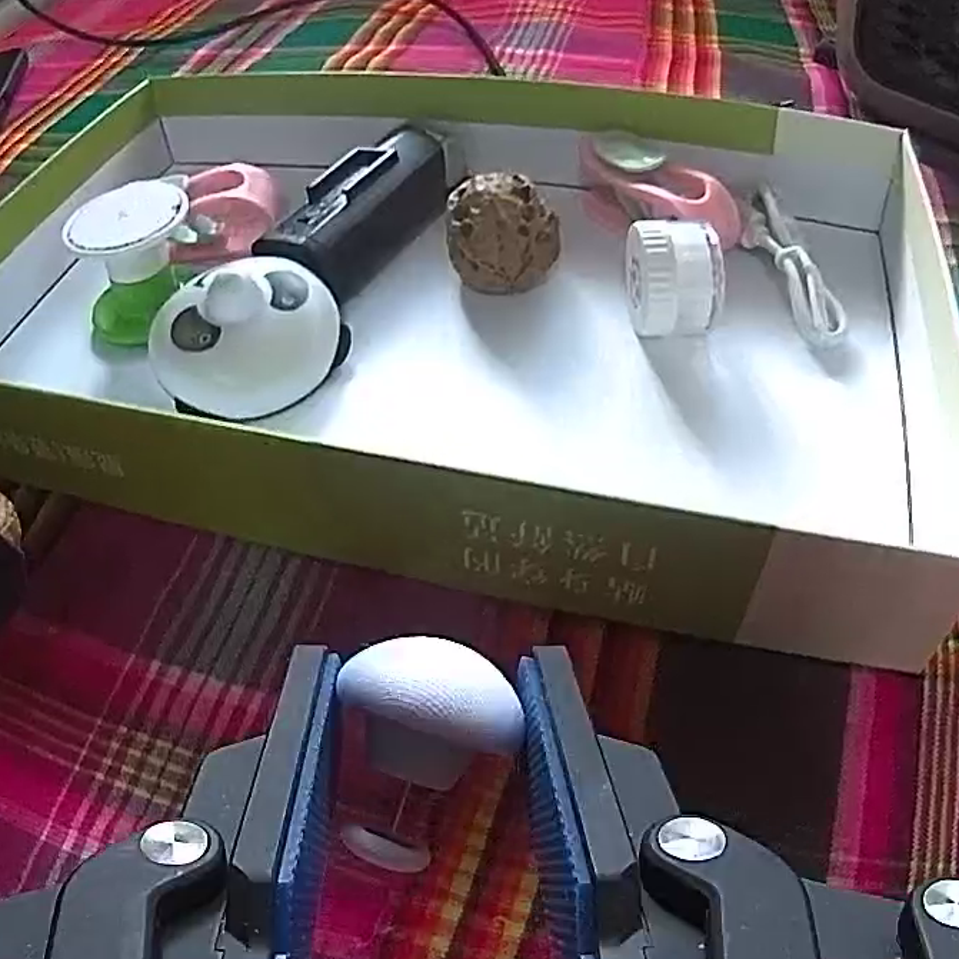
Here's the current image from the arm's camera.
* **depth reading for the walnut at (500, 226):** 20.4 centimeters
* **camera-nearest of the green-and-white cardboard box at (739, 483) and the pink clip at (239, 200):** the green-and-white cardboard box
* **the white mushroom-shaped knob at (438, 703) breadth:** 2.0 centimeters
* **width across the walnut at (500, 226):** 2.8 centimeters
